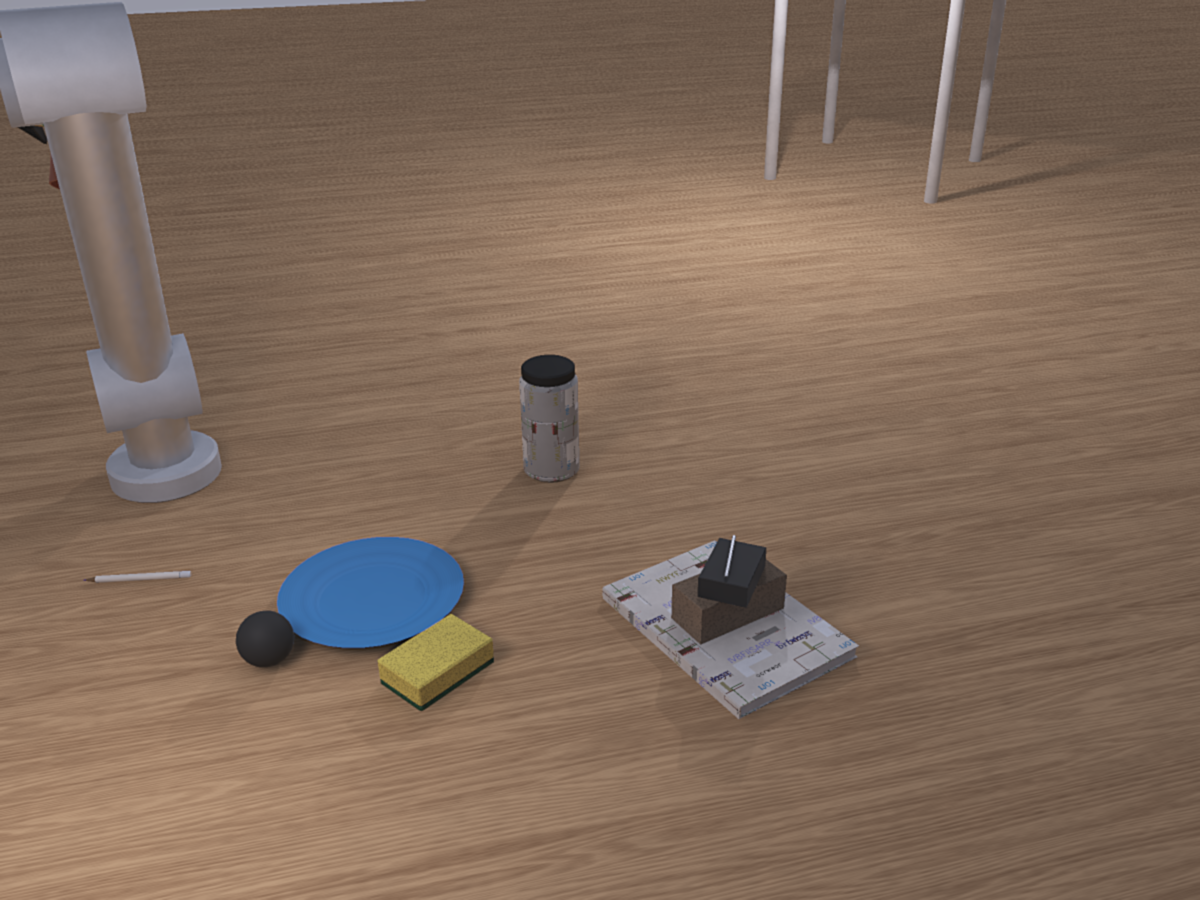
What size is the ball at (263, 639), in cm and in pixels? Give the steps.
Physical size ≈ 5.5 cm
Endpoints: (244, 659), (285, 618)
Size in pixels = √((285 - 244)² + (659 - 618)²) = 58 px
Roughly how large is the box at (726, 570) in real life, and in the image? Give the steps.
Physical size ≈ 5.6 cm
Endpoints: (705, 566), (759, 578)
Size in pixels = √((759 - 705)² + (578 - 566)²) = 55 px
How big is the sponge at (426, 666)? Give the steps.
Physical size ≈ 10.3 cm
Endpoints: (392, 690), (480, 631)
Size in pixels = √((480 - 392)² + (690 - 631)²) = 106 px
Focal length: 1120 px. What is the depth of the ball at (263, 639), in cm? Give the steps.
Depth = focal length · physical size / size in pixels = 1120 · 5.5 / 58 = 106.2 cm
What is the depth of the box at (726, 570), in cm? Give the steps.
Depth = focal length · physical size / size in pixels = 1120 · 5.6 / 55 = 114.0 cm
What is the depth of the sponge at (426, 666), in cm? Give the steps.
Depth = focal length · physical size / size in pixels = 1120 · 10.3 / 106 = 108.8 cm
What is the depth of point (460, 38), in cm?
432.4
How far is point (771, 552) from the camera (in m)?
1.30
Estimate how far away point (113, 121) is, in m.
1.13
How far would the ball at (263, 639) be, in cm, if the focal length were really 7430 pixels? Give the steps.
Depth = focal length · physical size / size in pixels = 7430 · 5.5 / 58 = 704.6 cm
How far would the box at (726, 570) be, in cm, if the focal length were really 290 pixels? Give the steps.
Depth = focal length · physical size / size in pixels = 290 · 5.6 / 55 = 29.5 cm
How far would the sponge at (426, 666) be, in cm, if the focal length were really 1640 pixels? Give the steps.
Depth = focal length · physical size / size in pixels = 1640 · 10.3 / 106 = 159.4 cm
